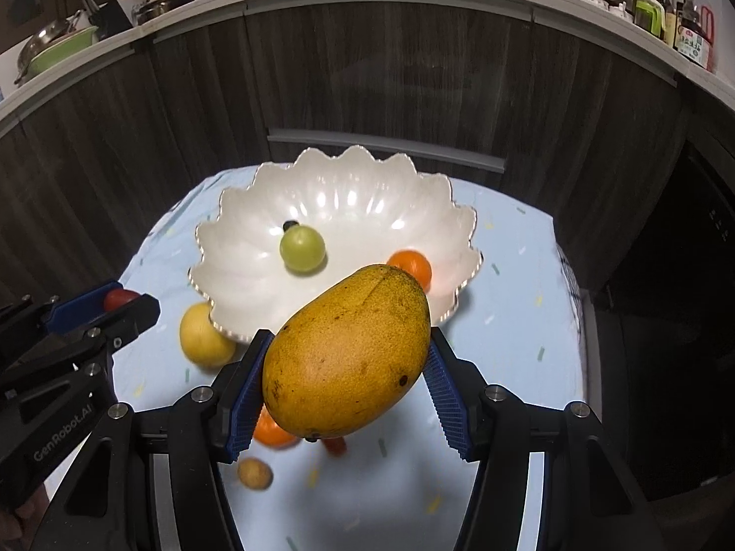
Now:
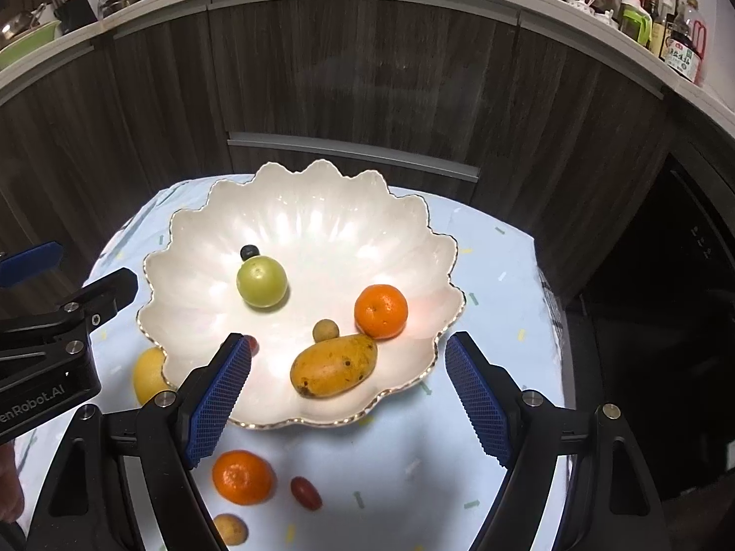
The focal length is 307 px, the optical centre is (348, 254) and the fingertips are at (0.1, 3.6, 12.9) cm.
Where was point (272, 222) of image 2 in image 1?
[312, 200]
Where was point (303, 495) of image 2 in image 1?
[330, 441]
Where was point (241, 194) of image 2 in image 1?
[283, 176]
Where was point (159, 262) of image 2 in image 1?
[210, 230]
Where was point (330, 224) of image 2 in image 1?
[364, 201]
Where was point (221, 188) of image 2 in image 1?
[266, 170]
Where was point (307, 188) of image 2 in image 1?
[343, 170]
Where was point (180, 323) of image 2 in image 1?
[227, 282]
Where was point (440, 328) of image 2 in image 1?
[460, 283]
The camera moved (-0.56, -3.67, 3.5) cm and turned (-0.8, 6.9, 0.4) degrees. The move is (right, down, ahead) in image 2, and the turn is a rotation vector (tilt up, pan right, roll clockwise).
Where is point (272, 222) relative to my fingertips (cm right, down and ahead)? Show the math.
Same point in image 1: (312, 200)
Lens distortion: small
Corrected for the turn = (312, 200) rotated by (0.8, -6.9, -0.4) degrees = (273, 195)
Parallax in y = 195 - 222 = -27 px
Pixels from centre = 195 - 254 = -59 px
Depth = (focal length × move down - pixels from centre × move ahead) / parallax = (307 × (-3.67) - (-59) × 3.5) / (-27) = (-1126.69 - (-206.5)) / (-27) = -920.19 / (-27) = 34.1 cm
Right of the camera = (x - centre x) × depth / focal length = (272 - 348) × 34.1 / 307 = -8.4 cm
Down from the camera = (y - centre y) × depth / focal length = (222 - 254) × 34.1 / 307 = -3.6 cm
Offset = (right, down, depth) - fingertips = (-8.4, -3.6, 34.1) - (0.1, 3.6, 12.9) = (-8.5, -7.2, 21.2) cm
Would the fingertips close on that exact spot? no
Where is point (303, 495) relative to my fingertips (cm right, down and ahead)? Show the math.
Same point in image 1: (330, 441)
Lens distortion: too large to triangulate
Depth ≈ 17.0 cm
Right of the camera ≈ -3.3 cm
Down from the camera ≈ 17.6 cm
Offset = (right, down, depth) - fingertips = (-3.3, 17.6, 17.0) - (0.1, 3.6, 12.9) = (-3.4, 14.0, 4.1) cm
Would the fingertips close on that exact spot? no
